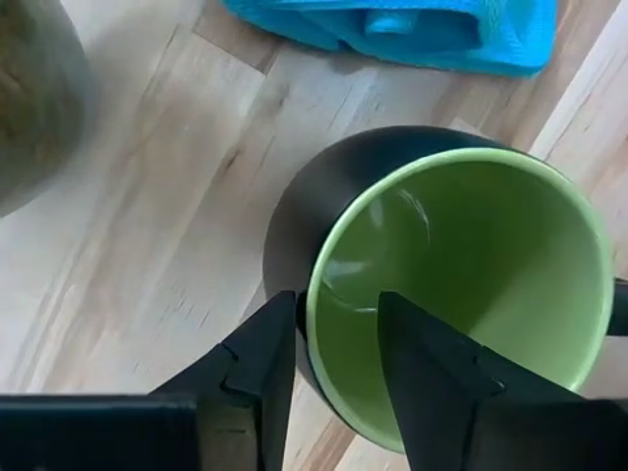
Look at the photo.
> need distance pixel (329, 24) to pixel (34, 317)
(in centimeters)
19.1 centimeters
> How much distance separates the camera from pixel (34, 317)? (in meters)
0.200 meters
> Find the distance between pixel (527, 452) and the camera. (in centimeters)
4.8 centimeters
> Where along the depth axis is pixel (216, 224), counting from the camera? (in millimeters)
204 millimeters
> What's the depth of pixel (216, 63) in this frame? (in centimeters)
19.1 centimeters
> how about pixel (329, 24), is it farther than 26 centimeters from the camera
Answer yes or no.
No
